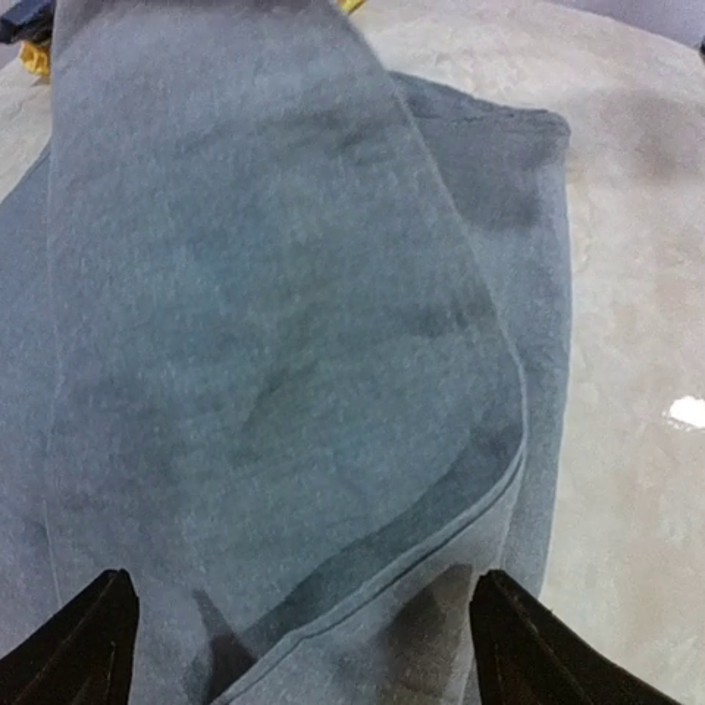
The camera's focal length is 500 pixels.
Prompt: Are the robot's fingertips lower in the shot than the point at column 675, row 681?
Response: No.

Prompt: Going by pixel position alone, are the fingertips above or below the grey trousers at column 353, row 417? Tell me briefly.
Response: In the image, the fingertips are below the grey trousers at column 353, row 417.

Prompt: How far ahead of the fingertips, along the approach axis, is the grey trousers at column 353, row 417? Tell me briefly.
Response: Around 8.4 cm to go.

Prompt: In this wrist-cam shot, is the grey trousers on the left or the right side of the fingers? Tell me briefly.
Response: For the grey trousers, it's right.

